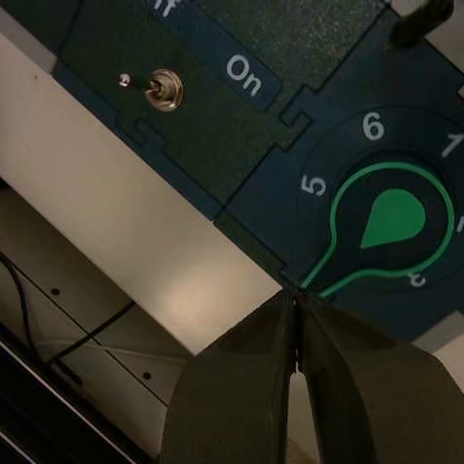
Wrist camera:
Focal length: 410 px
Measure the width of the green teardrop-shaped pointer knob from the image.
0.8 inches
what depth is the green teardrop-shaped pointer knob at
A: 2.6 inches B: 11.9 inches C: 5.6 inches
C: 5.6 inches
